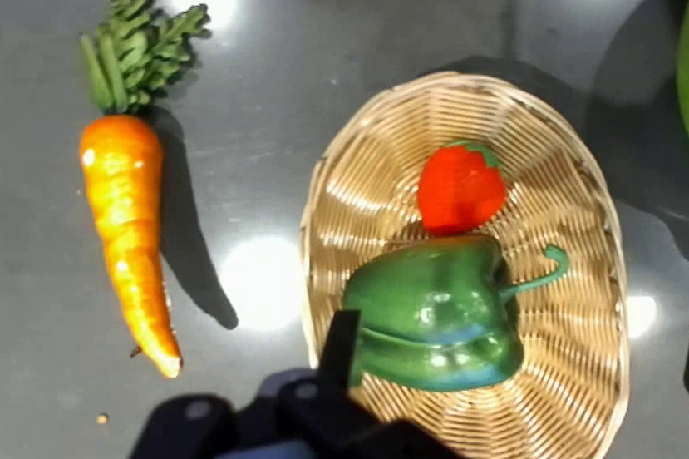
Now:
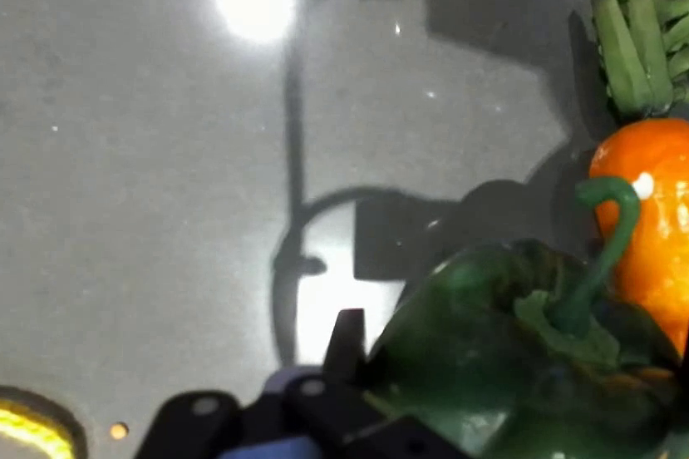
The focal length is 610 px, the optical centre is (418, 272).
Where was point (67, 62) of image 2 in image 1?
out of view
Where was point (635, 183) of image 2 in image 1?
[85, 156]
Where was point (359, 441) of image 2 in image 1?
on the gripper
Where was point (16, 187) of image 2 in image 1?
out of view
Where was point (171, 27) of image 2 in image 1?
out of view
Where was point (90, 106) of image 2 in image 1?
out of view
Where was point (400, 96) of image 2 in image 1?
out of view
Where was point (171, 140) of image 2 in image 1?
out of view
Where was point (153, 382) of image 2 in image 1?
out of view
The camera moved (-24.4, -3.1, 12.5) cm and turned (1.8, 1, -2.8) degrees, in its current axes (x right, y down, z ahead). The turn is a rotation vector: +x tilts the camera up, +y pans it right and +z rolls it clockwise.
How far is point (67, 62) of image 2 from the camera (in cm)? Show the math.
Same point in image 1: out of view, so can't triangulate
Depth ≈ 22.7 cm
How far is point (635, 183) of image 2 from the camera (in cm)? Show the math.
Same point in image 1: (85, 156)
Lens distortion: small
Without the rotation = (85, 156) rotated by (-1.8, -1, 2.8) degrees = (79, 158)
Parallax in x = 79 − 635 = -556 px
Pixels from centre = 79 − 418 = -339 px
Depth = (focal length × move right − pixels from centre × move ahead) ÷ parallax = (610 × (-24.4) − (-339) × 12.5) ÷ (-556) = (-14884 − (-4237.5)) ÷ (-556) = -10646.5 ÷ (-556) = 19.1 cm
